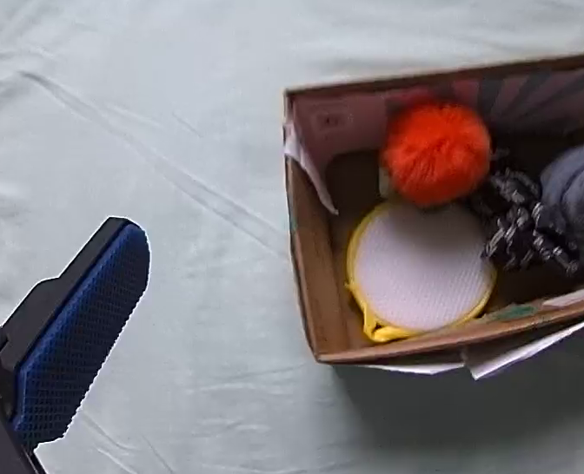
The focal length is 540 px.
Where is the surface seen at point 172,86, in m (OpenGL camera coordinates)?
(-0.110, 0.130, -0.462)

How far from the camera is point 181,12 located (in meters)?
0.481

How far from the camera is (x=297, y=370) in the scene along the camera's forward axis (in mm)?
386

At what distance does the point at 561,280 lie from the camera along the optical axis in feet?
1.183

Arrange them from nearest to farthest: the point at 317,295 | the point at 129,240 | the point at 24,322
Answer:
the point at 24,322 < the point at 129,240 < the point at 317,295

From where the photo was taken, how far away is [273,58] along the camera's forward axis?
1.489 feet

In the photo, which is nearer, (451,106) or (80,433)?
(451,106)

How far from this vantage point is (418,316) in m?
0.362

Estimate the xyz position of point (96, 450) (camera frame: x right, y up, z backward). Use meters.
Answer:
(-0.159, -0.182, -0.393)

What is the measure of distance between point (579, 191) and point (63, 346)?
0.319 m

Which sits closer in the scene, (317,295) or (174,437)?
(317,295)

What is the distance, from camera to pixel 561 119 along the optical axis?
0.370m

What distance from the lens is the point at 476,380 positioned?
14.25 inches

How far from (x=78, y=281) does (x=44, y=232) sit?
1.282 feet

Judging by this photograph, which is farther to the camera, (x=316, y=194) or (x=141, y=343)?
(x=141, y=343)

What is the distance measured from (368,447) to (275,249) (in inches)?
6.47

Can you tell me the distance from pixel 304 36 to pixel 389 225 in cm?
19.3

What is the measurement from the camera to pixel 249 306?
1.324ft

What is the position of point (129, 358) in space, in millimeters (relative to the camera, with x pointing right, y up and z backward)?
(-129, -103, -408)

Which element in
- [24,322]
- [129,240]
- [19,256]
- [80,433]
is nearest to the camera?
[24,322]

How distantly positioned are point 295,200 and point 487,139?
0.134 m

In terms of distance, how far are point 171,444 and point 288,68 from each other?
32.9 cm

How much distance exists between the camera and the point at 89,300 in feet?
0.331
